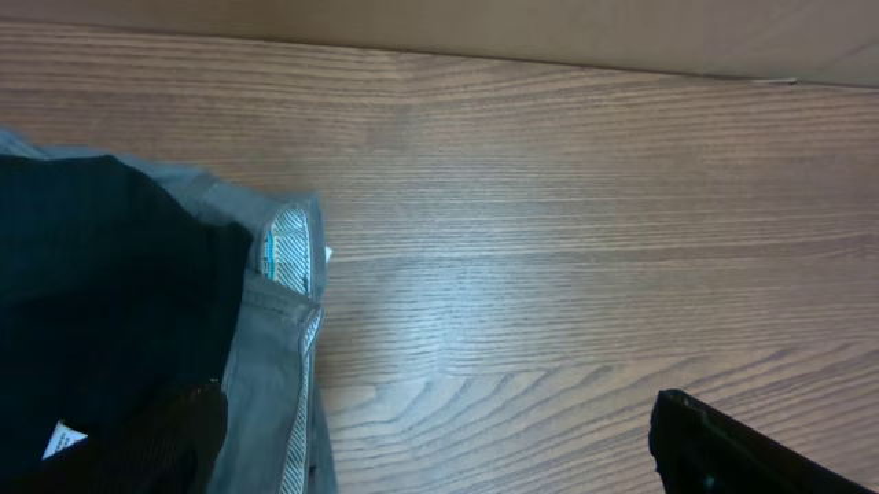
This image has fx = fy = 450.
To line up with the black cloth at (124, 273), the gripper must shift left.
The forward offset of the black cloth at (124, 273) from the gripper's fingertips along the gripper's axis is 8.5 cm.
